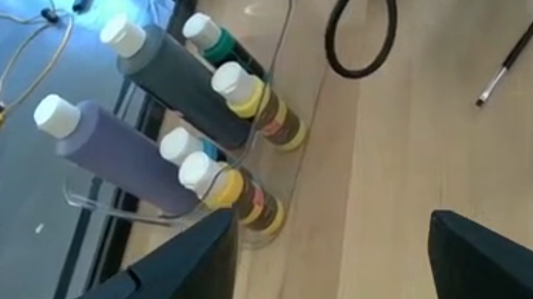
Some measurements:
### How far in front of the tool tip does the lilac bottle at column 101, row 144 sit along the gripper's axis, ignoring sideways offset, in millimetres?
Around 265 mm forward.

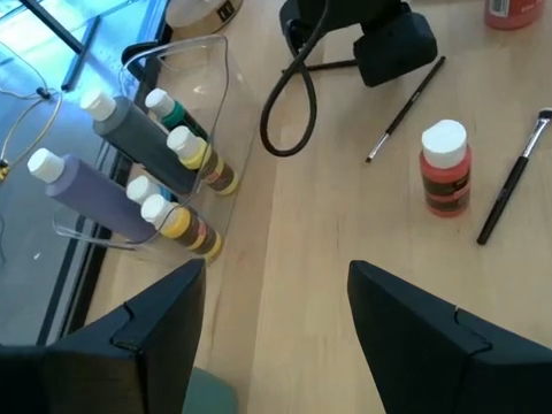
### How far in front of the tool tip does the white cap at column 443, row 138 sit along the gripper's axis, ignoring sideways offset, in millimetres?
Around 152 mm forward.

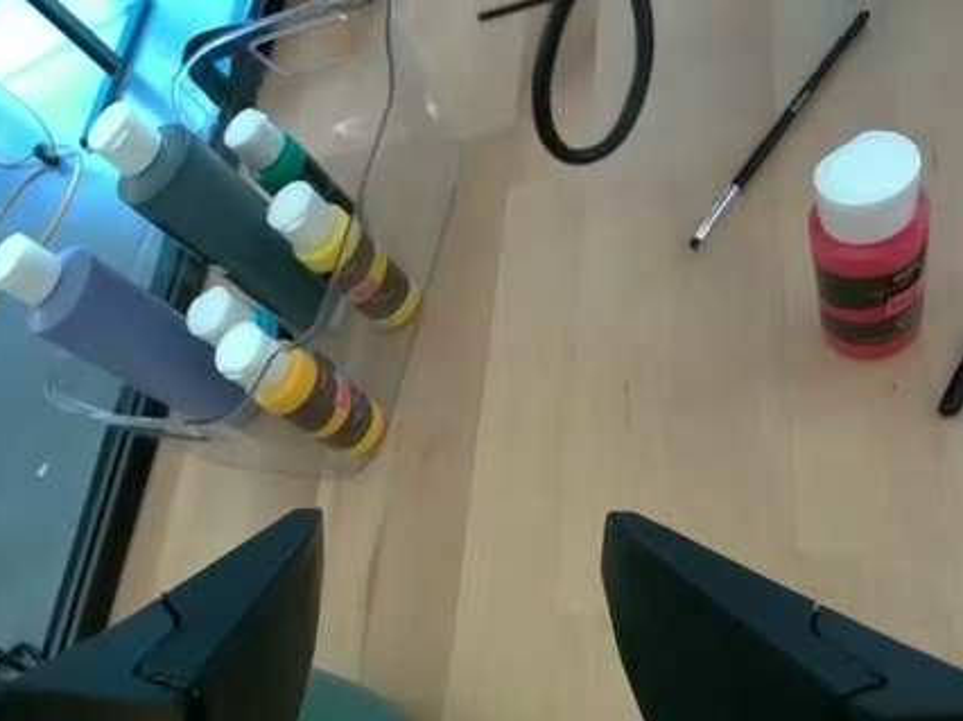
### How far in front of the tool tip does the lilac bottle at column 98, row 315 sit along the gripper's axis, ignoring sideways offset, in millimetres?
Around 261 mm forward.

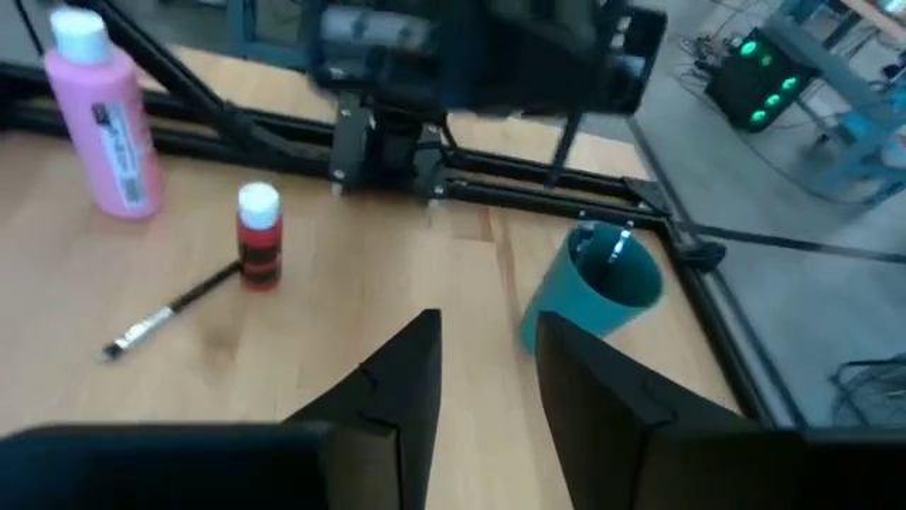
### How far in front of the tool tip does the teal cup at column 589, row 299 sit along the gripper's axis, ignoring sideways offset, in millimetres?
Around 213 mm forward.

